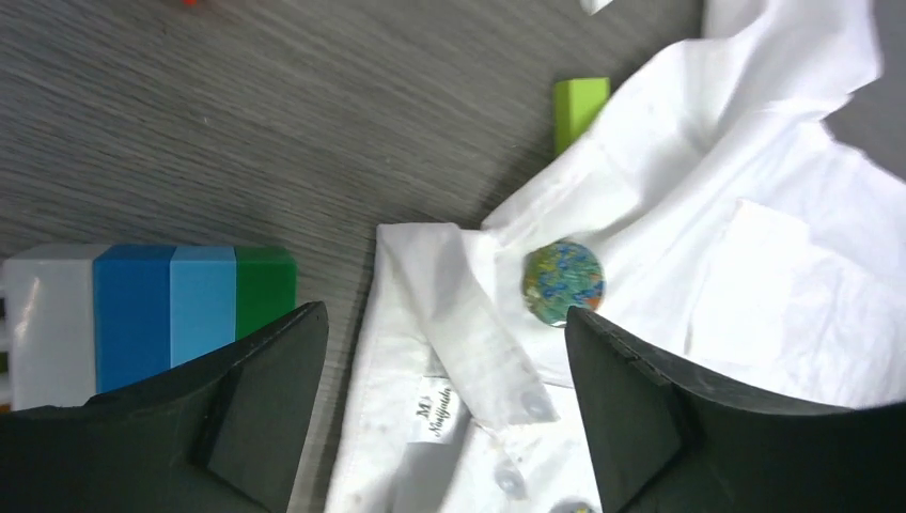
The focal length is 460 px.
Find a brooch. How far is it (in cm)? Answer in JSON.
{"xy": [563, 282], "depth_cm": 22.5}
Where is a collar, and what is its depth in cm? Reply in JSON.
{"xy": [470, 321], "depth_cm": 20.2}
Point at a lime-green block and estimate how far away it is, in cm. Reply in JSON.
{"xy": [580, 107], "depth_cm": 22.6}
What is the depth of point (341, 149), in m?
0.189
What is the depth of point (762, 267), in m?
0.326
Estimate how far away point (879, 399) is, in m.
0.461
